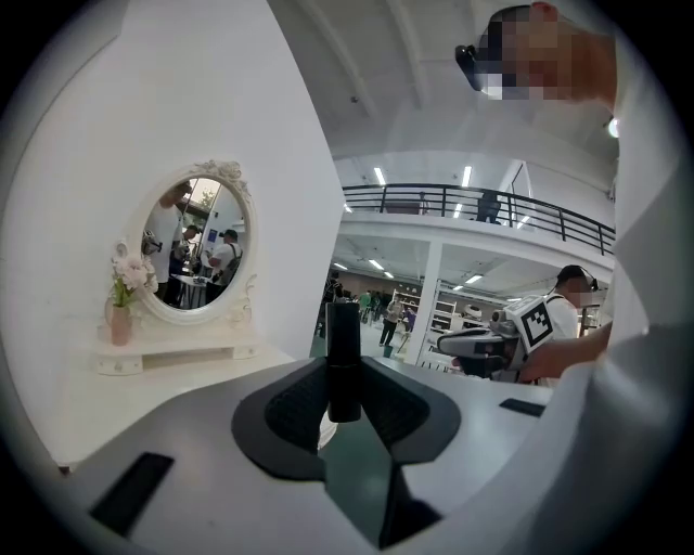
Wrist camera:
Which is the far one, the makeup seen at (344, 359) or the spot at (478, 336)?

The spot at (478, 336) is more distant.

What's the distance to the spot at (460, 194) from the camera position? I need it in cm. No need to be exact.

The depth is 288 centimeters.

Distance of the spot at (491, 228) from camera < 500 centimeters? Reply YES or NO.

YES

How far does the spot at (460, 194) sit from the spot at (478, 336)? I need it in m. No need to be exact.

Close to 3.94 meters.

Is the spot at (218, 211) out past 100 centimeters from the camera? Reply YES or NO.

NO

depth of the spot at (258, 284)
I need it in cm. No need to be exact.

81 centimeters or so.

